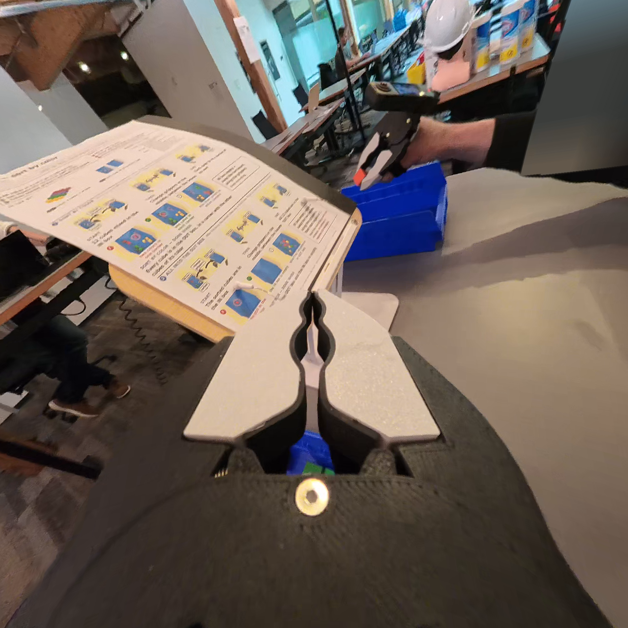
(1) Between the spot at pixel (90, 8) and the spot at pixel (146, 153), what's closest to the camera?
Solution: spot at pixel (146, 153)
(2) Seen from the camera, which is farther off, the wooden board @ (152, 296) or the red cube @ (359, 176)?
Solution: red cube
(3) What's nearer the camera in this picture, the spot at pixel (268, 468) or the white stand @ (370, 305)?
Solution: spot at pixel (268, 468)
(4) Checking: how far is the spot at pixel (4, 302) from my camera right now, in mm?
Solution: 1172
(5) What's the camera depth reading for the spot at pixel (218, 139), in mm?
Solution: 442
